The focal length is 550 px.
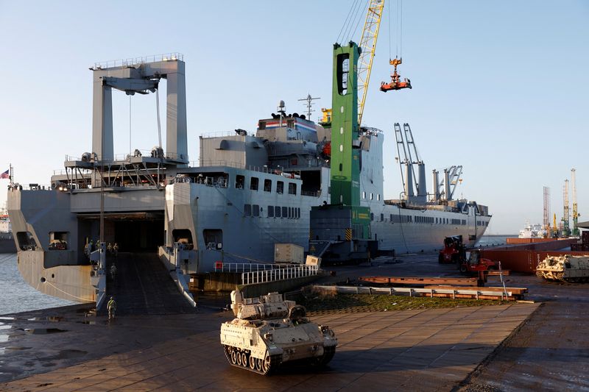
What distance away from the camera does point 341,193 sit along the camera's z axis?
161 feet

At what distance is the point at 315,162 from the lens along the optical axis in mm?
55469

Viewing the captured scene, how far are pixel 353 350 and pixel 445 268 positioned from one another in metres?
31.5

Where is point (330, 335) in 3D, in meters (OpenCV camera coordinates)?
(0.94, 3.60, 14.18)

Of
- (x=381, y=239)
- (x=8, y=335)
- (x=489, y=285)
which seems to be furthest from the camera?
(x=381, y=239)

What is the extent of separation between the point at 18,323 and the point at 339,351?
15.6 m

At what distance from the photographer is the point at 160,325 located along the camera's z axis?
22.9 m

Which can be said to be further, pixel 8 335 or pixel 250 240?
pixel 250 240

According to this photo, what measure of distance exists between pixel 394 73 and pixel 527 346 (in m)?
44.1

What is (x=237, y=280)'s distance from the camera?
34281 millimetres

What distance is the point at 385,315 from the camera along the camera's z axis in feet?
75.1

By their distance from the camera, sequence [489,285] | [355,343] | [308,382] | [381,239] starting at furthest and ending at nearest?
[381,239] > [489,285] > [355,343] > [308,382]

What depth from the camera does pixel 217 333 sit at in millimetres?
20766

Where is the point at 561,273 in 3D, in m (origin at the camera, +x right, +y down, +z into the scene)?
(16.15, 4.72, 33.38)

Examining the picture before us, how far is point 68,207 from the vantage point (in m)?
39.9

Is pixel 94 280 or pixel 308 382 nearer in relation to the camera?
pixel 308 382

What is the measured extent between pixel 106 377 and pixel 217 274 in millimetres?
20376

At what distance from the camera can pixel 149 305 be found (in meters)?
27.4

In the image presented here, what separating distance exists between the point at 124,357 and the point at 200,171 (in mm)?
22898

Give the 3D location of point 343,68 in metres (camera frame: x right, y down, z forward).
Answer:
(4.44, -11.54, 49.97)

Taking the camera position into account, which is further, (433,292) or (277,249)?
(277,249)

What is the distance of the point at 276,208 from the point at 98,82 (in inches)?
655

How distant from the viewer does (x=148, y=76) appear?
4112 centimetres
